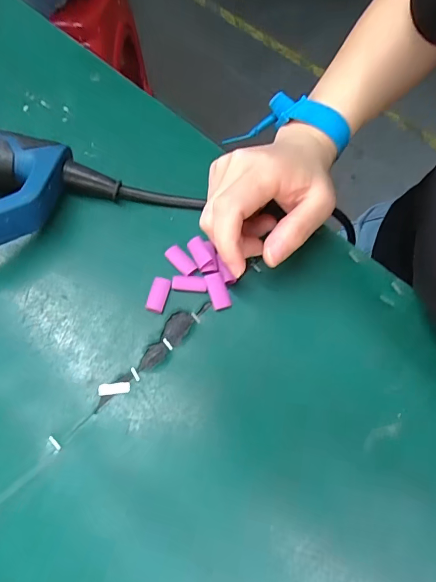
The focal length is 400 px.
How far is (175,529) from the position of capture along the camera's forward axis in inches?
8.95

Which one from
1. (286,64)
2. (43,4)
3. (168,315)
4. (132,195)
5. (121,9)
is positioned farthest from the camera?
(286,64)

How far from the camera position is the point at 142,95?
1.173 feet

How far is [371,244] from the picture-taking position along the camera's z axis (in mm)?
474

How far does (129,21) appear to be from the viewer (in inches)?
40.25

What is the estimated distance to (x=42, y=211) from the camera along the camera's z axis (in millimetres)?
285

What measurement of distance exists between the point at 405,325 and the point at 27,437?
0.852 ft

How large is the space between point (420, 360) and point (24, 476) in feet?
0.853

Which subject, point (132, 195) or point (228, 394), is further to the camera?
point (132, 195)

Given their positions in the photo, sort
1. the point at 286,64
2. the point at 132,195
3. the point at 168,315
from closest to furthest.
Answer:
the point at 168,315, the point at 132,195, the point at 286,64

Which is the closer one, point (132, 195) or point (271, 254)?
point (271, 254)

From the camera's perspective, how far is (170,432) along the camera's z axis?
0.816 ft

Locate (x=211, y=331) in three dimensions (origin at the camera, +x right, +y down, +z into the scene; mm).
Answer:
(-5, 28, 273)

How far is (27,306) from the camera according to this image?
27.6cm

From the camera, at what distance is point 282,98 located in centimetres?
31.6

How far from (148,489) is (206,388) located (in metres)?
0.068

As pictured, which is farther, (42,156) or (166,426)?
(42,156)

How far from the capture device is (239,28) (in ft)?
4.779

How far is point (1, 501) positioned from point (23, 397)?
5.7 cm

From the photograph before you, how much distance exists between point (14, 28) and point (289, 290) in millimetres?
351

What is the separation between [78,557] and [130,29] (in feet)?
3.851

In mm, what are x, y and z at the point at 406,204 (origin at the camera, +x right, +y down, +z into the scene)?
(221, -102, 464)

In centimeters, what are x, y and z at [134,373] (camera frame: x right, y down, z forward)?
(-5.5, 5.4, 25.8)
